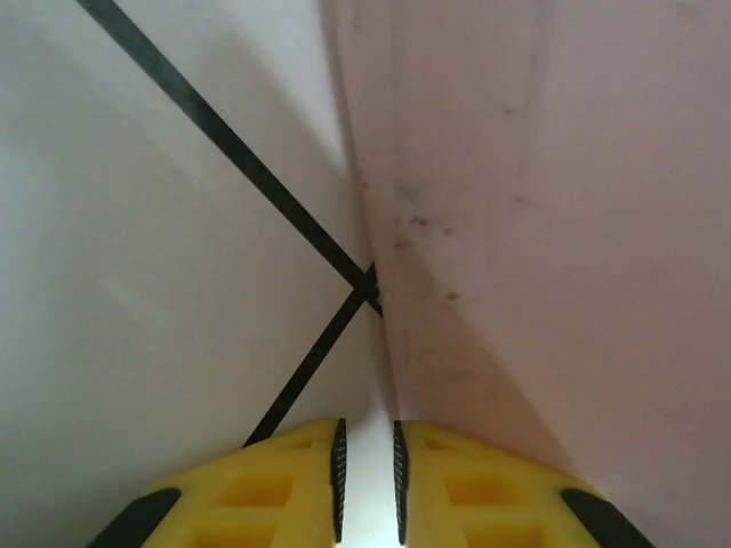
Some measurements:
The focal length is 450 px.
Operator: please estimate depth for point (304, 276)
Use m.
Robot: ~0.086 metres
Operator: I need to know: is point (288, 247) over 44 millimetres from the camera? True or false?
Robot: true
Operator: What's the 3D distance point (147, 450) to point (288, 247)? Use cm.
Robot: ~4.1 centimetres
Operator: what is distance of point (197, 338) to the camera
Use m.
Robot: ~0.075 metres
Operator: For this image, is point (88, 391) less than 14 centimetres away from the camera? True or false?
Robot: true
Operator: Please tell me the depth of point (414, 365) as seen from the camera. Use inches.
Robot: ~3.8 inches
